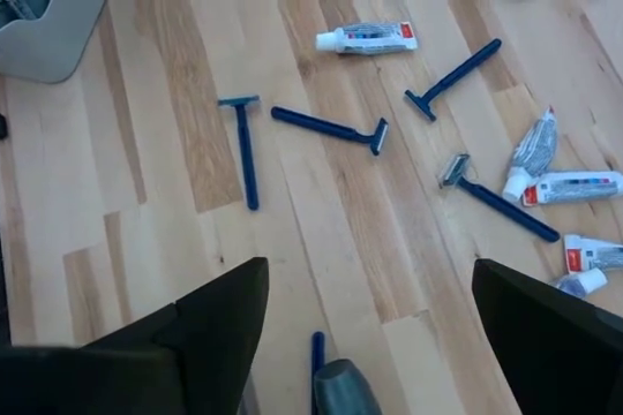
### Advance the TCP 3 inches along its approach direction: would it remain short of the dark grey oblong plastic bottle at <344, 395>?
yep

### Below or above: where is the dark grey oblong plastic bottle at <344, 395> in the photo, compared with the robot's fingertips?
below

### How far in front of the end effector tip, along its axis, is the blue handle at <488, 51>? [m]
0.314 metres

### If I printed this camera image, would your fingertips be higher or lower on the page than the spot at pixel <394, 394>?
higher

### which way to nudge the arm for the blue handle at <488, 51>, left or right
right

